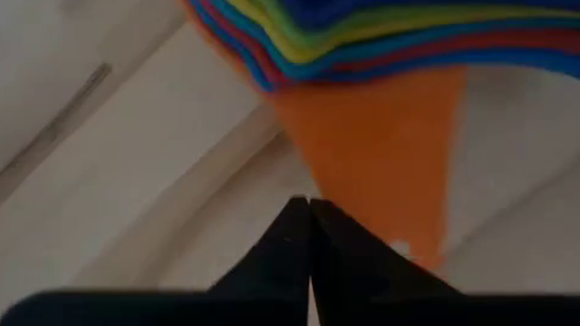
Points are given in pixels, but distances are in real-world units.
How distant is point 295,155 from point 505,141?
80mm

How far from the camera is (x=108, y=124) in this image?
155 mm

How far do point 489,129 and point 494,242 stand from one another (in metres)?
0.045

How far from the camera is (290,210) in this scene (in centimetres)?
9.5

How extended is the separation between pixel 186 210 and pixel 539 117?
0.464ft

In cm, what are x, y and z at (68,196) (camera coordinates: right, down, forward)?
(-9.3, 1.4, 16.1)

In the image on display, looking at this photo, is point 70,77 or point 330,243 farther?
point 70,77

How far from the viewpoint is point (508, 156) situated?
151 millimetres

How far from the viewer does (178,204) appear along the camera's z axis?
0.525 ft

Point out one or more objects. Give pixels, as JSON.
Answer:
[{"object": "orange handle", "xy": [383, 157]}]

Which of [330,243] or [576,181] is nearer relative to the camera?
[330,243]

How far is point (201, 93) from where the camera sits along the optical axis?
151mm

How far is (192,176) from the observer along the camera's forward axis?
15.7 centimetres

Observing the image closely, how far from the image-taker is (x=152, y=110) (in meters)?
0.153

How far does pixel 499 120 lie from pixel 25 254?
0.203m

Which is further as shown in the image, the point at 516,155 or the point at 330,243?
the point at 516,155

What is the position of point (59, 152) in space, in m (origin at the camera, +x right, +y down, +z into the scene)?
(-0.095, -0.004, 0.158)

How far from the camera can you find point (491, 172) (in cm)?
15.3
